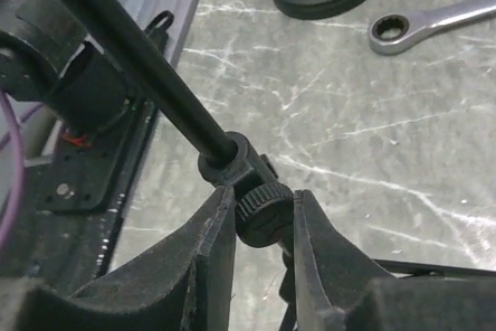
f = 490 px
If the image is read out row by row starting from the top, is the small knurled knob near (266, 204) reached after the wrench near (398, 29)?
Yes.

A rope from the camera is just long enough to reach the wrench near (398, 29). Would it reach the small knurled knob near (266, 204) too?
Yes.

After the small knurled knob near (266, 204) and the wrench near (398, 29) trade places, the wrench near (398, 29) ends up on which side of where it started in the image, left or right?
Left.

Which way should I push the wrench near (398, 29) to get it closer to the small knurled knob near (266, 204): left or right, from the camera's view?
Left.

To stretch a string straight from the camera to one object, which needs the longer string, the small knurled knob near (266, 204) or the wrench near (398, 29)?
The wrench.

